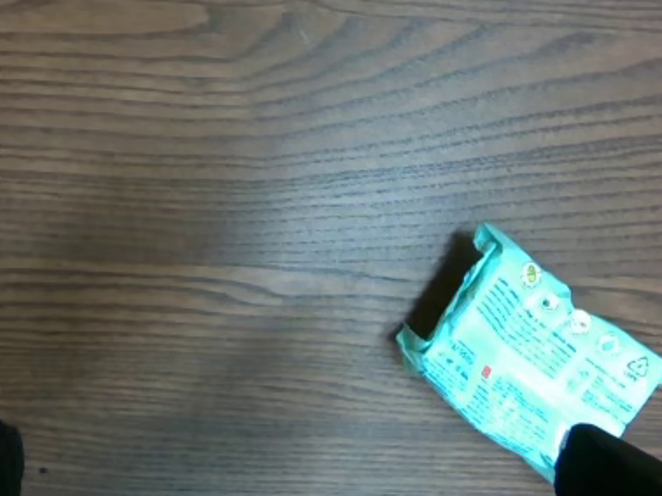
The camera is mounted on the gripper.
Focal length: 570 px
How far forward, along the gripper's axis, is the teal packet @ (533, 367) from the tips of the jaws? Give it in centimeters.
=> About 13.1 cm, forward only.
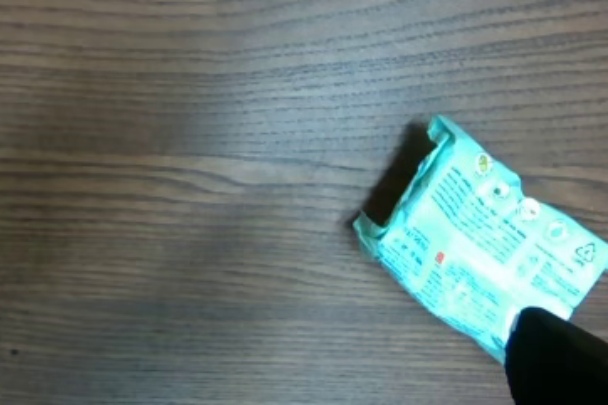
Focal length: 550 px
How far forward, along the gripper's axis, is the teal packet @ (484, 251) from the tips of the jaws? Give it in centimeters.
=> About 13.2 cm, forward only.
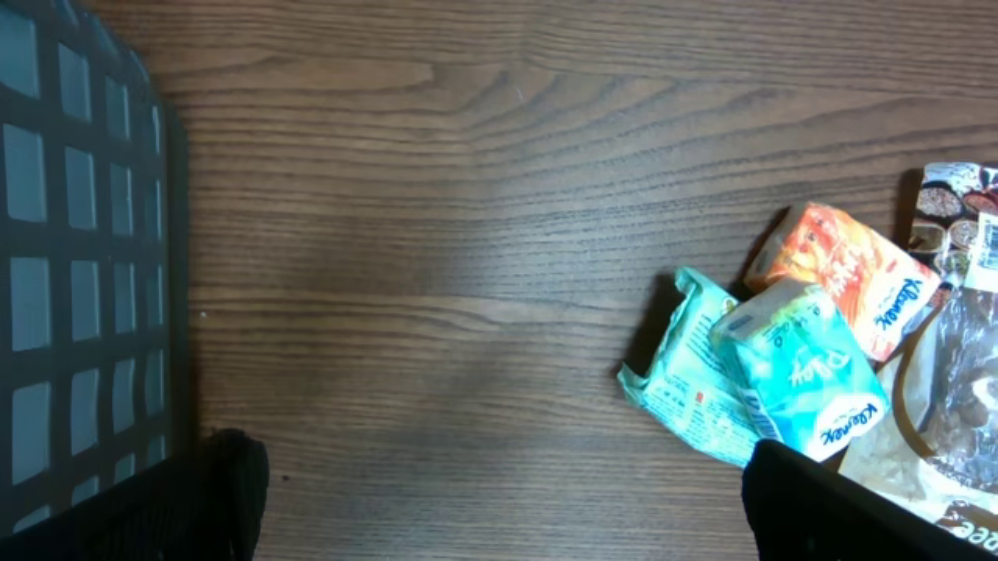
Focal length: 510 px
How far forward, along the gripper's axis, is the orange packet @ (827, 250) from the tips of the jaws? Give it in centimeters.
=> About 16.2 cm, forward only.
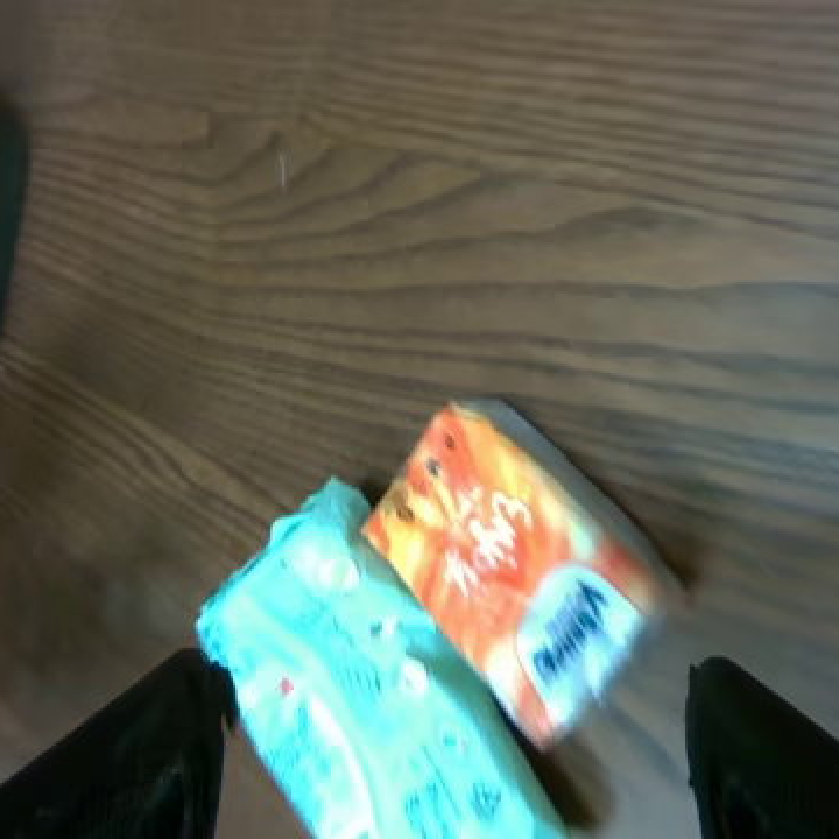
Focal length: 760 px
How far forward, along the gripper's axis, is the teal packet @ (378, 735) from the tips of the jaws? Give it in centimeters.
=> About 8.4 cm, forward only.
